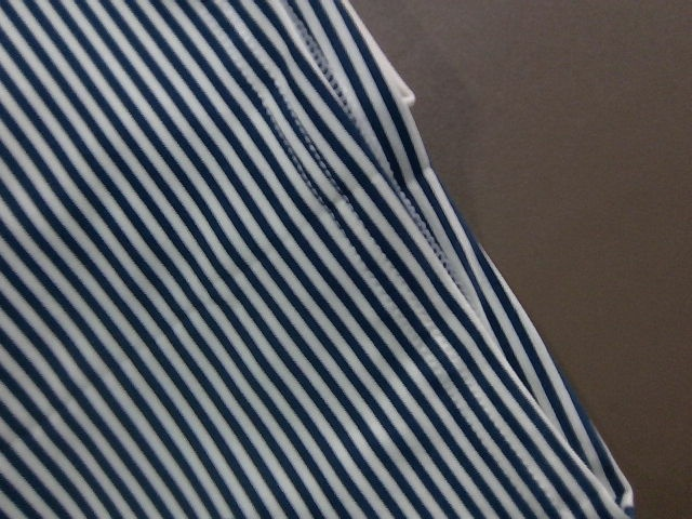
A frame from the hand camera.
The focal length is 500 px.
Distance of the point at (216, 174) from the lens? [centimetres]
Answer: 15.1 cm
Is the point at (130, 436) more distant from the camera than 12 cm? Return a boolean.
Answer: True
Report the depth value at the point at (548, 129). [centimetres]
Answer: 15.7 cm
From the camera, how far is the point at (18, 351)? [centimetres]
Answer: 14.6 cm
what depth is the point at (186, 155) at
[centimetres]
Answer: 15.0 cm
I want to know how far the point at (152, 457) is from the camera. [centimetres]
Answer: 14.7 cm
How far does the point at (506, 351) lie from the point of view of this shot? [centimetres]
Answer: 15.4 cm
